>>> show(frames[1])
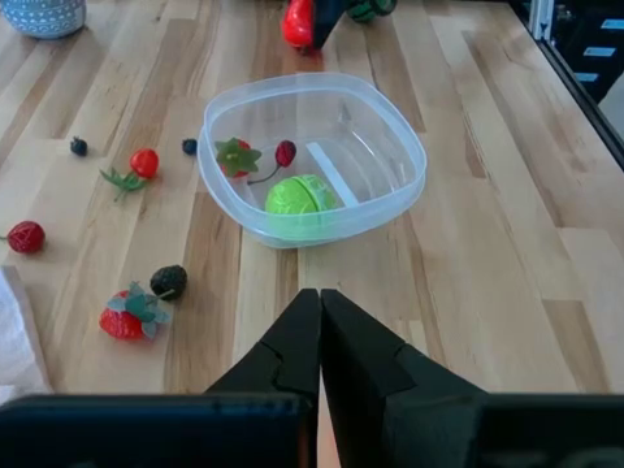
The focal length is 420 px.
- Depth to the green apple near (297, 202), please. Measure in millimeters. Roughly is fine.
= 300
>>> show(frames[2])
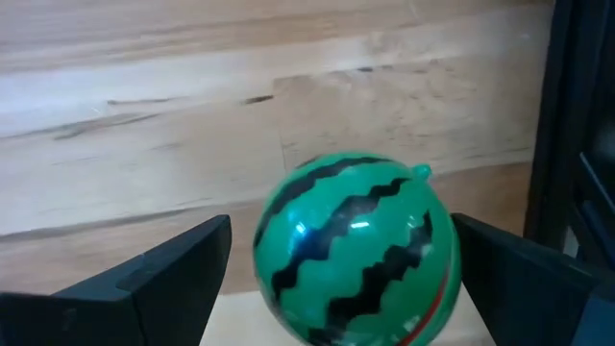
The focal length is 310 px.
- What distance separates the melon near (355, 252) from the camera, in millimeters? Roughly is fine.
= 72
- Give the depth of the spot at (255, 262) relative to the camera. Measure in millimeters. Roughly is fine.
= 86
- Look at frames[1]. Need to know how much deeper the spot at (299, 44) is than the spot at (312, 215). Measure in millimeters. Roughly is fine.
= 223
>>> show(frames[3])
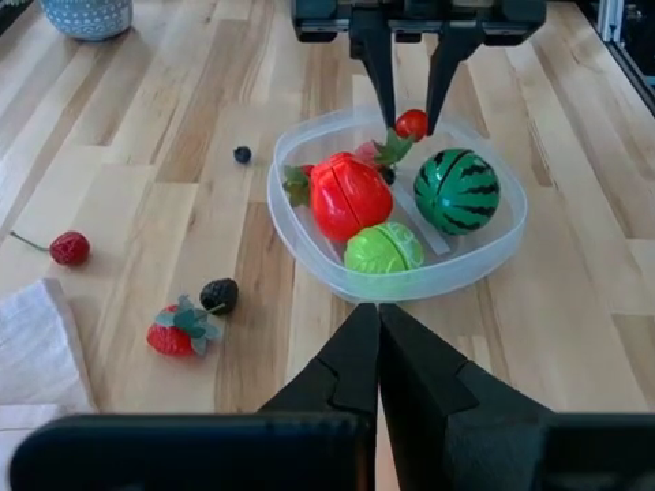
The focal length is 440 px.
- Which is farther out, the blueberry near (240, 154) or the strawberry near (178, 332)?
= blueberry
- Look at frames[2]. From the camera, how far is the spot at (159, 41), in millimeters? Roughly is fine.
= 103
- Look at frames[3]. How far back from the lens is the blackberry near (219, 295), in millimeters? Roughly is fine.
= 296
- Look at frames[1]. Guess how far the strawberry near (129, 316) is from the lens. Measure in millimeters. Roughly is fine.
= 267
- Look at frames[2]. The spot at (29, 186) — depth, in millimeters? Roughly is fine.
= 117
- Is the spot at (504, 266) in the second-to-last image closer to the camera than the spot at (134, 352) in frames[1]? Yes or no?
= Yes.
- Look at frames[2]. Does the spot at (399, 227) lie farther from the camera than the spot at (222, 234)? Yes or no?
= No.
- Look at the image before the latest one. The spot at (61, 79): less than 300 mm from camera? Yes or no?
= Yes.
